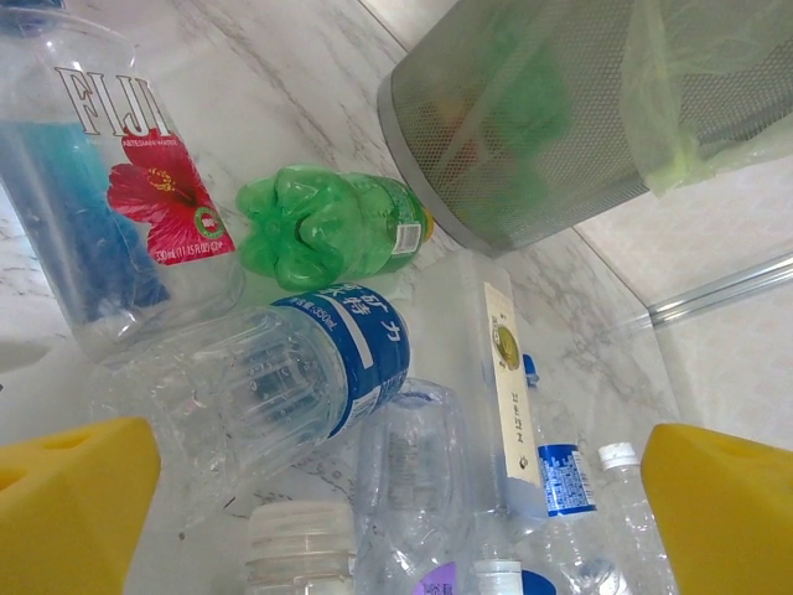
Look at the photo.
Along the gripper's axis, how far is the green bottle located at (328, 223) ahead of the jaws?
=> Around 14.0 cm.
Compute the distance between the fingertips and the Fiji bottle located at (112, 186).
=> Around 13.3 cm.
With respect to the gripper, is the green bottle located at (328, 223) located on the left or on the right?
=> Left.
